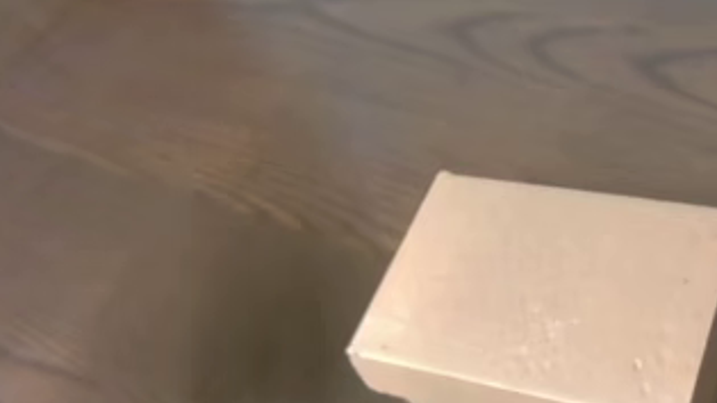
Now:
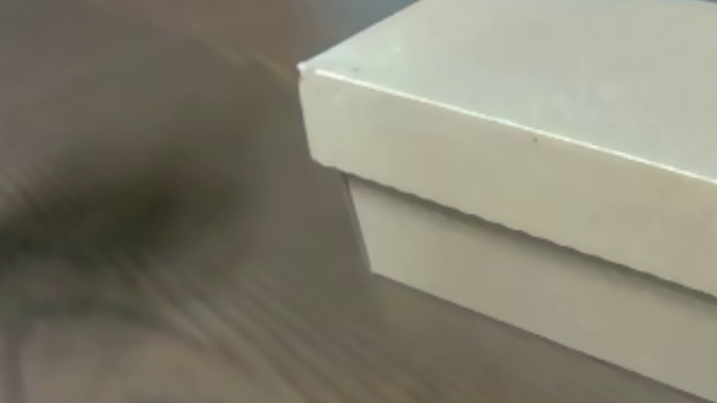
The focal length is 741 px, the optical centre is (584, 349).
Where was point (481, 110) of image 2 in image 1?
[477, 375]
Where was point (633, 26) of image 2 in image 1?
[556, 246]
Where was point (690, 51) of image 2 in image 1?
[599, 270]
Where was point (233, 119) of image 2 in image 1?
[268, 282]
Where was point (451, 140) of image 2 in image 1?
[463, 388]
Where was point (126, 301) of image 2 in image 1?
out of view
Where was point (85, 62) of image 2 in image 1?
[126, 242]
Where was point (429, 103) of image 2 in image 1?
[442, 373]
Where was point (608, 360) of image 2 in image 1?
out of view
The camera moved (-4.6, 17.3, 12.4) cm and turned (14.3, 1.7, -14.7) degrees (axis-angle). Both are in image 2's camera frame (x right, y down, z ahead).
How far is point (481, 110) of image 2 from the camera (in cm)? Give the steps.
In image 1: (477, 375)
Lens distortion: small
Corrected for the turn = (477, 375) rotated by (-14.3, -1.7, 14.7) degrees = (423, 532)
Disparity in y = 532 − 110 = 422 px
Pixels from centre = 532 − 349 = 183 px
Depth = (focal length × move down − pixels from centre × move ahead) / disparity = (741 × 17.3 − 183 × 12.4) / 422 = (12819.3 − 2269.2) / 422 = 10550.1 / 422 = 25.0 cm
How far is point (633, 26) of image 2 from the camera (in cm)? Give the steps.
In image 1: (556, 246)
Lens distortion: small
Corrected for the turn = (556, 246) rotated by (-14.3, -1.7, 14.7) degrees = (538, 423)
Disparity in y = 423 − 26 = 397 px
Pixels from centre = 423 − 349 = 74 px
Depth = (focal length × move down − pixels from centre × move ahead) / disparity = (741 × 17.3 − 74 × 12.4) / 397 = (12819.3 − 917.6) / 397 = 11901.7 / 397 = 30.0 cm
